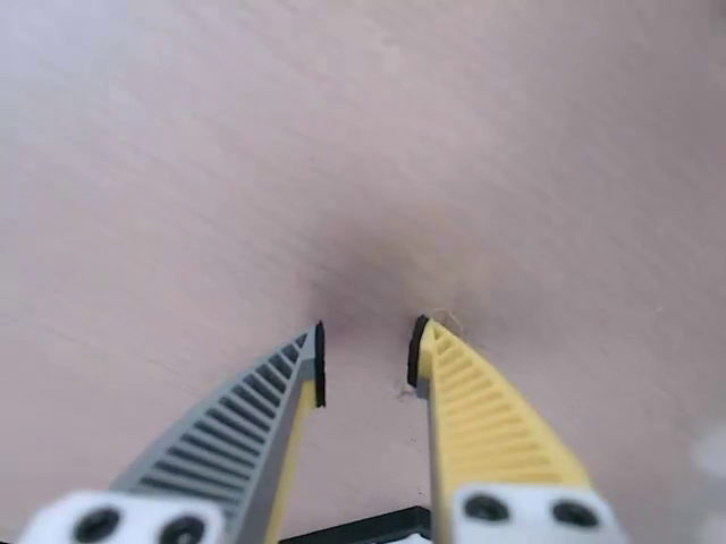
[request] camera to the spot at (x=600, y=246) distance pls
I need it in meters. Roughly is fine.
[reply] ~0.11 m
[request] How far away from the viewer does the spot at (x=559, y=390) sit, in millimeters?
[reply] ~140 mm
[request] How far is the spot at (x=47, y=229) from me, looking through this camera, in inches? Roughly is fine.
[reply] ~4 in
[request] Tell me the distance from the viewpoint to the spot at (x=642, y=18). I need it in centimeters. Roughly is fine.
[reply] ~9 cm
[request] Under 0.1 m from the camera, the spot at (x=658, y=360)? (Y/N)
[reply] N
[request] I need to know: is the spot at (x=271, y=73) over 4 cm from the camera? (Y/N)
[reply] Y
